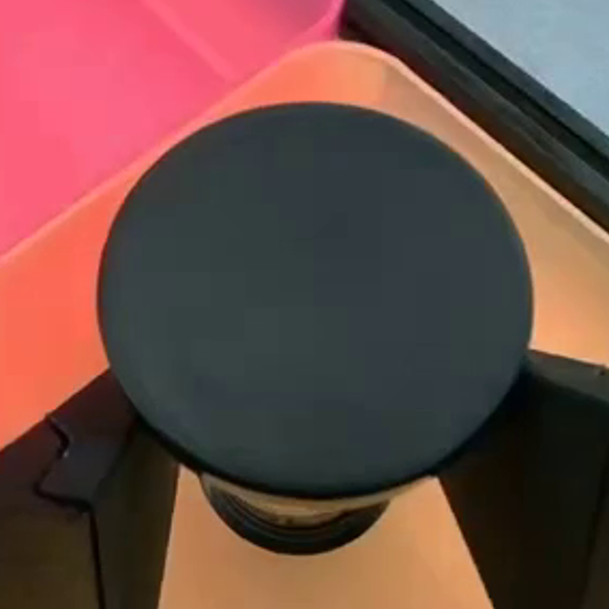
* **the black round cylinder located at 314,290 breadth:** 4.6 cm.
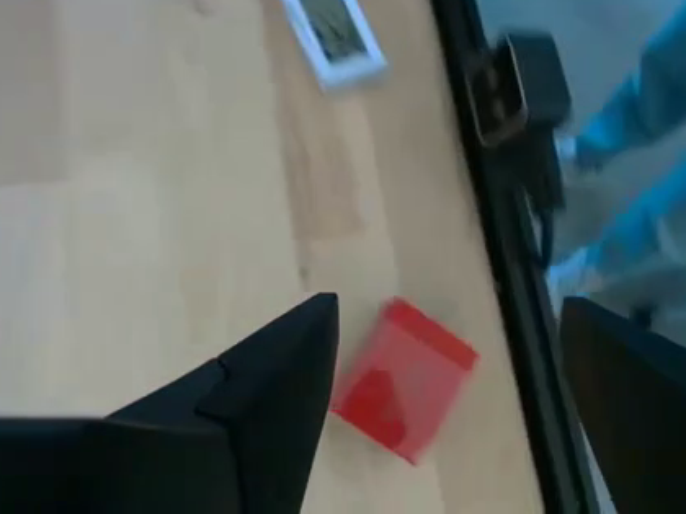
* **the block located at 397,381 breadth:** 4.5 cm.
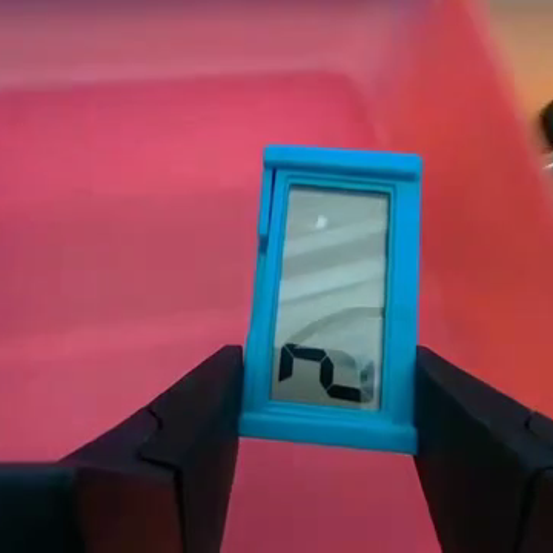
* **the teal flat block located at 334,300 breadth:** 3.2 cm.
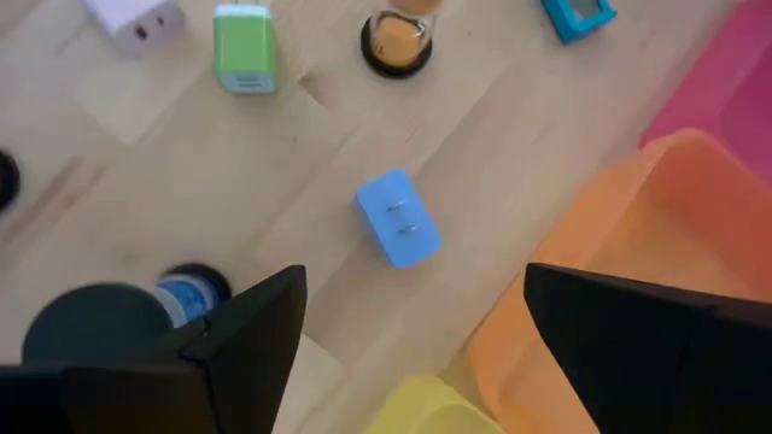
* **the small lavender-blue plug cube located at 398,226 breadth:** 3.0 cm.
